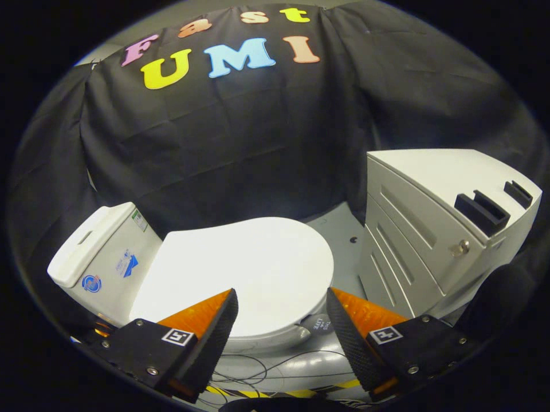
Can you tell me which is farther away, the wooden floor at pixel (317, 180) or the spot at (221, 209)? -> Not in the image
i need the depth for the lid at pixel (240, 271)
Answer in m. -> 0.339 metres
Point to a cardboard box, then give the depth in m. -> Not visible
How long would a straight line from the spot at (332, 159) to the spot at (293, 230) be in m? -> 0.848 metres
